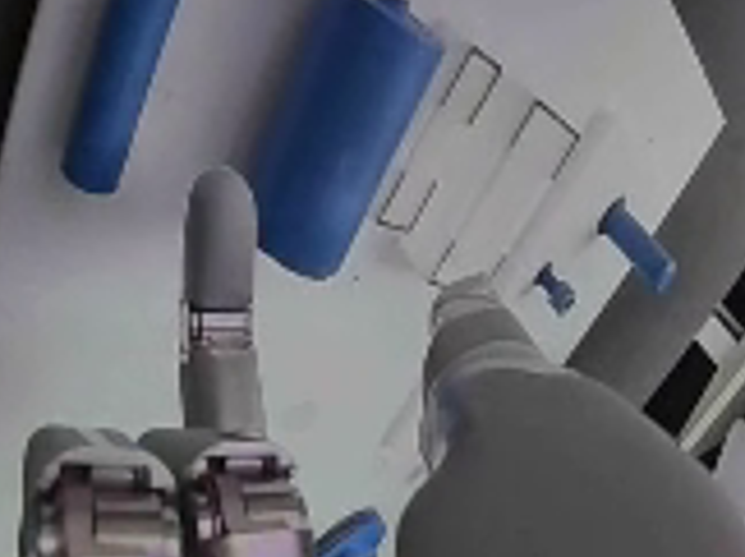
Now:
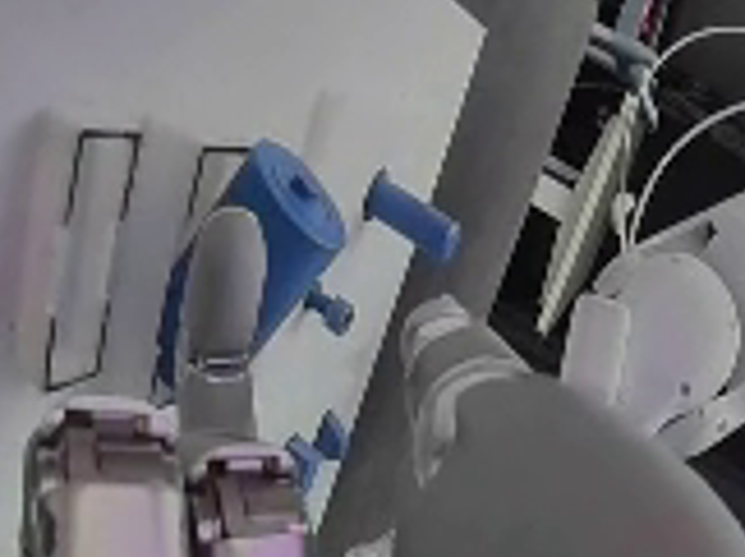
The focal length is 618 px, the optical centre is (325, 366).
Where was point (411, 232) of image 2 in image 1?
[632, 255]
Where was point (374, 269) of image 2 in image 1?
[596, 274]
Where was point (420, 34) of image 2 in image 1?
[675, 105]
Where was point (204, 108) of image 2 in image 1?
[532, 73]
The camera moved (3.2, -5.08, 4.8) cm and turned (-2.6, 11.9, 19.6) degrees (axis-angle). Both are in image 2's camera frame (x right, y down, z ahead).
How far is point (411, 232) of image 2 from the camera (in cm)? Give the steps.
In image 1: (632, 255)
Lens distortion: too large to triangulate
Depth by eye: about 26.3 cm
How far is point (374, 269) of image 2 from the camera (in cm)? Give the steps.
In image 1: (596, 274)
Lens distortion: too large to triangulate
Depth by eye: about 32.8 cm
